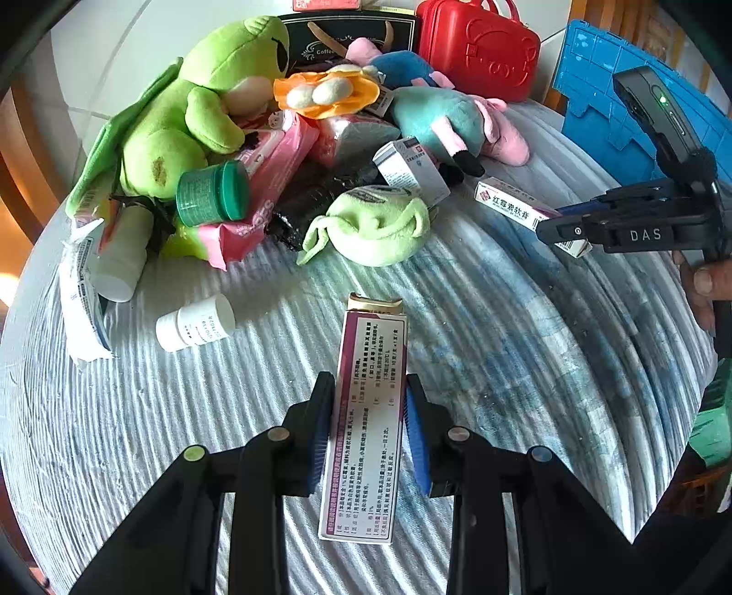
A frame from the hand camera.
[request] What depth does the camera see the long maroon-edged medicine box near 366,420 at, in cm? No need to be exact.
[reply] Approximately 10 cm.
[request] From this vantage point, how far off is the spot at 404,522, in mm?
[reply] Approximately 118 mm.
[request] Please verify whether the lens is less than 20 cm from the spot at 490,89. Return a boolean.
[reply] False
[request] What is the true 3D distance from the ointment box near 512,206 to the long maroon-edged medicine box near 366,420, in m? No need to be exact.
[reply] Approximately 0.19 m.
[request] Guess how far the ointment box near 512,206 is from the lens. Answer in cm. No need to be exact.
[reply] Approximately 19 cm.
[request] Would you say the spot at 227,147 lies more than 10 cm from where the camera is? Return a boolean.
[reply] True
